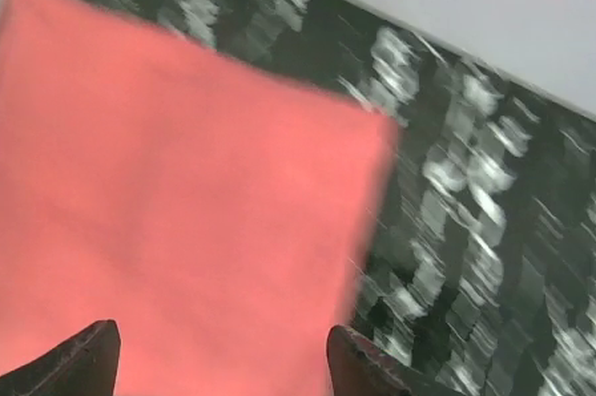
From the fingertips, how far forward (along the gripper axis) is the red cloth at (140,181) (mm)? ~178 millimeters
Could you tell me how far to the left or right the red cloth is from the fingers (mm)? 57 millimeters left
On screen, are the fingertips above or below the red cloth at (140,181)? below
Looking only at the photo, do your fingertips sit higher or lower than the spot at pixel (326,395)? higher
